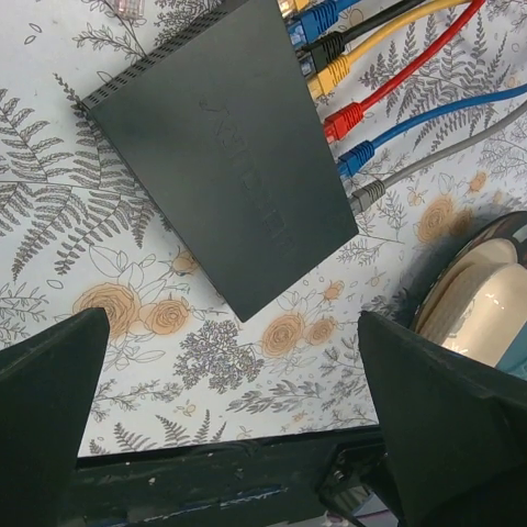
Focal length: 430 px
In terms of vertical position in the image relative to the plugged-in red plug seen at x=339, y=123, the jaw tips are further down.
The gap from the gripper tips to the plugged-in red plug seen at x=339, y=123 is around 0.157 meters.
